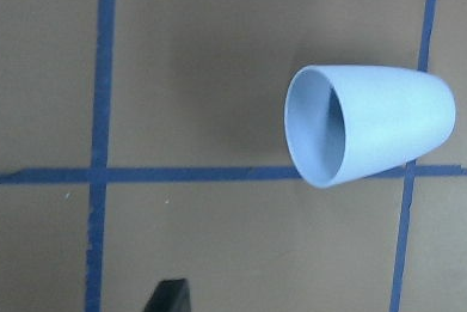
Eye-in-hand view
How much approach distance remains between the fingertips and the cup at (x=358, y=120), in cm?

About 18.7 cm.

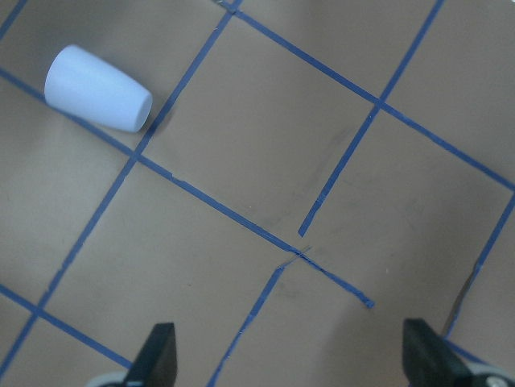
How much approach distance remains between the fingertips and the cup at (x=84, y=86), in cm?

About 28.5 cm.

